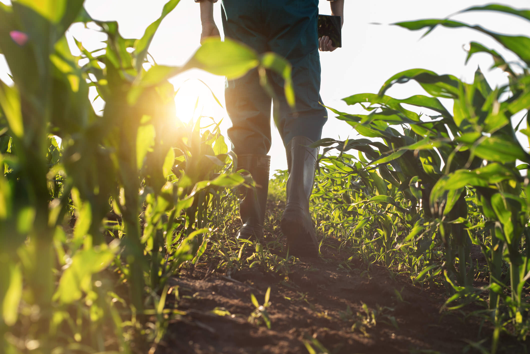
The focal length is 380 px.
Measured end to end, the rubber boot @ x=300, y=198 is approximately 0.38 meters.
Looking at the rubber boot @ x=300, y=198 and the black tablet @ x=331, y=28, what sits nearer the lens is the rubber boot.
